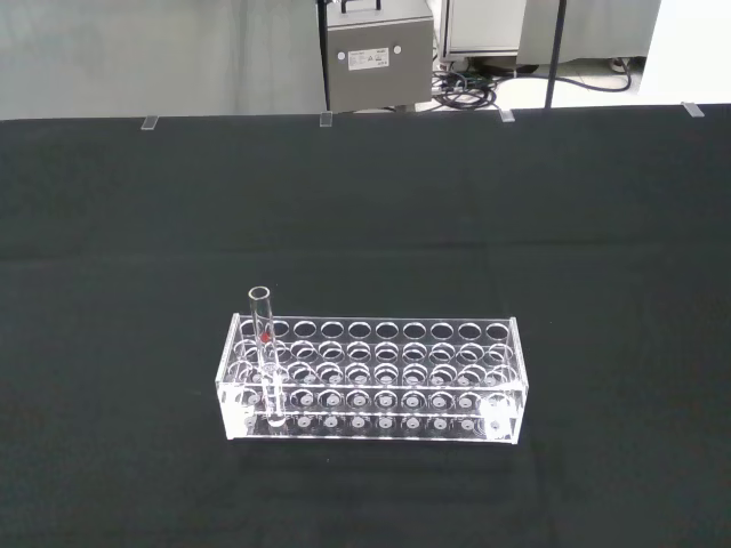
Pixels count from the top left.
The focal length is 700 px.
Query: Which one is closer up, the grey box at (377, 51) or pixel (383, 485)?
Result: pixel (383, 485)
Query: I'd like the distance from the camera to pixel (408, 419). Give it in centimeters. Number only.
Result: 60.1
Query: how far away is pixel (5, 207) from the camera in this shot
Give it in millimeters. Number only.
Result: 874
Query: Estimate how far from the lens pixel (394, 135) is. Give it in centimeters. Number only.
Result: 100.1
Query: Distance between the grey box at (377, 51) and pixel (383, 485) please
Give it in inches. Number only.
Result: 63.5
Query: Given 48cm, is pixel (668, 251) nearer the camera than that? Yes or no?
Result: no
